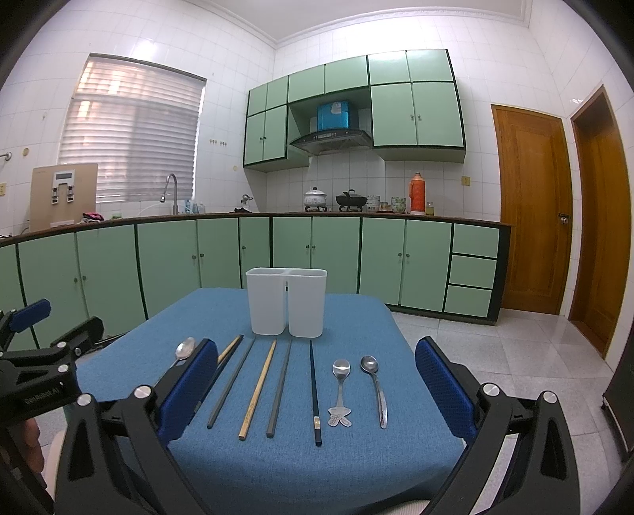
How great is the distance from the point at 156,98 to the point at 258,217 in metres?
1.651

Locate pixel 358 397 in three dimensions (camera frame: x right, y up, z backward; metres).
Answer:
(0.054, -0.168, -0.288)

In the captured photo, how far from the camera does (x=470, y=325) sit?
1.595 metres

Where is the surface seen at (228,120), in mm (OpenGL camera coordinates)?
(-1021, 1720, -2279)

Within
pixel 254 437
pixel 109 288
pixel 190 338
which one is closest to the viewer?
pixel 254 437

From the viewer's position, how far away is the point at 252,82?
2415 mm

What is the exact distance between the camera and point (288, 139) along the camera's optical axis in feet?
7.504

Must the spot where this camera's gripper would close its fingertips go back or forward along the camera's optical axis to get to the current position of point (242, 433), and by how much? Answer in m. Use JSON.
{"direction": "forward", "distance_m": 0.082}

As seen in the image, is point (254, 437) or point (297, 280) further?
point (297, 280)

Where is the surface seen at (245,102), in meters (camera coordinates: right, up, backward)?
(-0.899, 2.104, -2.416)

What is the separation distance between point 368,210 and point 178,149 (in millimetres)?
1888

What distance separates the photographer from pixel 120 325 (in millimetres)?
1178

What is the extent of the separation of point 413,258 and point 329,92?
177.2cm

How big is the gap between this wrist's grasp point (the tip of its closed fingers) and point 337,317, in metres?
0.440

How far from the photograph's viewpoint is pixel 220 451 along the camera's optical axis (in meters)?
0.184

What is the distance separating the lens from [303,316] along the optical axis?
44.8cm

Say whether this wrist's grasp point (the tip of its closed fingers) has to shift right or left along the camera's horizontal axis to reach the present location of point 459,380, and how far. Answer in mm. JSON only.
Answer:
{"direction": "right", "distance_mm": 52}

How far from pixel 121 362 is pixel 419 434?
462 mm

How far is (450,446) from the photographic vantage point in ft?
0.596

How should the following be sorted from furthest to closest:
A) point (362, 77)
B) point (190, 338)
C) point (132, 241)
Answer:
1. point (362, 77)
2. point (132, 241)
3. point (190, 338)

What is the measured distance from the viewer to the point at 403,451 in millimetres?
190

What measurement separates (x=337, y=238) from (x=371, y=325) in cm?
160.4

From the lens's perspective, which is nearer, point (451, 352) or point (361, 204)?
point (451, 352)

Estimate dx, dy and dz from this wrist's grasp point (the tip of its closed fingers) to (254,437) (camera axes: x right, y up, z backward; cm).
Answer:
(-6.9, -14.5, -8.3)

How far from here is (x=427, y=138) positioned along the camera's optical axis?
160.4 cm

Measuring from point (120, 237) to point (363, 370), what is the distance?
5.087ft

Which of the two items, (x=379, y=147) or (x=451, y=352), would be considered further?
(x=379, y=147)
